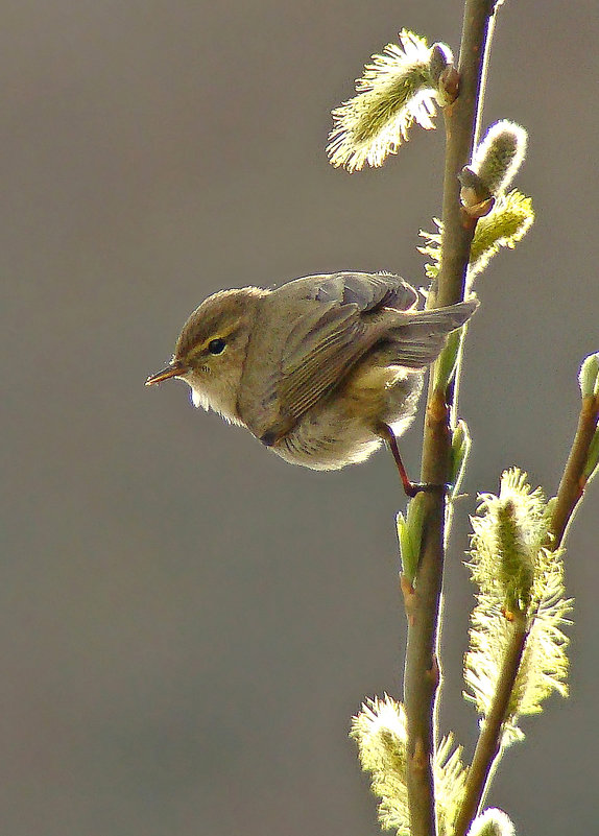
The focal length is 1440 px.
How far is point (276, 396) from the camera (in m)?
0.461
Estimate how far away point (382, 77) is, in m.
0.308
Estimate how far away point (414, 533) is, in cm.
28.9
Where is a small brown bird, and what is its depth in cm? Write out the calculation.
Pixel: (315, 363)
Opposite edges: (146, 382), (437, 354)
Size in the image = √((437 - 146)² + (382 - 354)²) = 292 px
Physical size ≈ 9.0 cm
Distance from the camera = focal length × physical size / size in the image = 1440 × 9.0 / 292 = 44.4 cm
